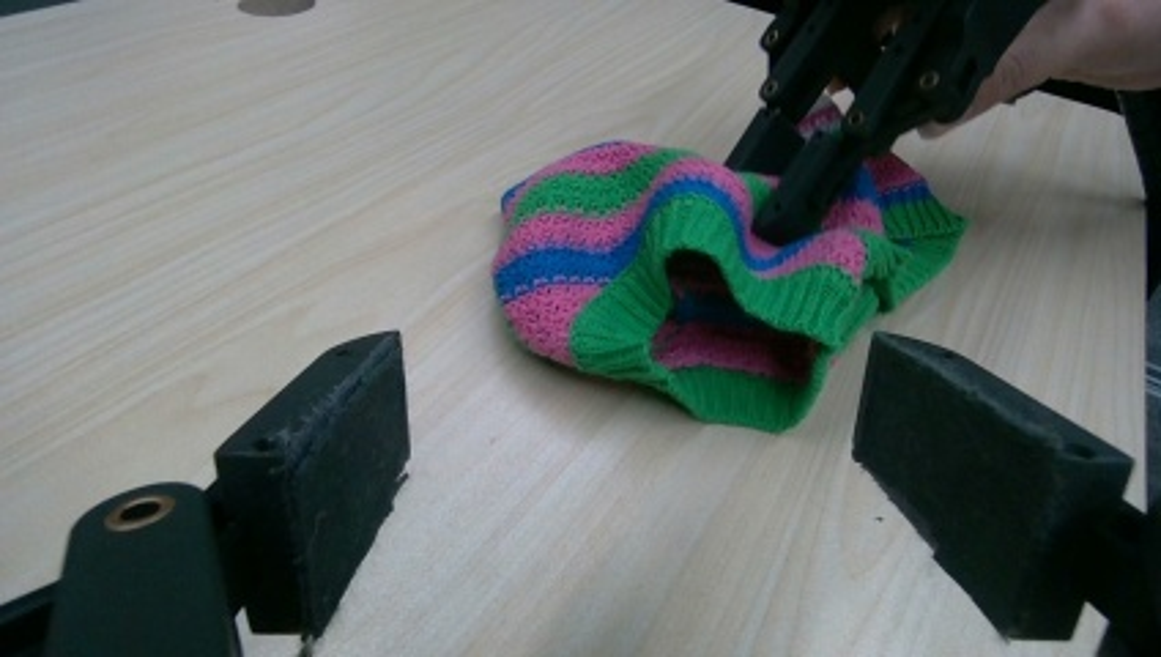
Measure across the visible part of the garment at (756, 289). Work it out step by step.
Real size ≈ 15.1 cm
Opposite edges: (493, 278), (903, 296)
Size in pixels = √((903 − 493)² + (296 − 278)²) = 410 px
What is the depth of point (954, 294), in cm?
24.1
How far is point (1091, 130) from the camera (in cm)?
35.9
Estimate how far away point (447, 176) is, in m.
0.27
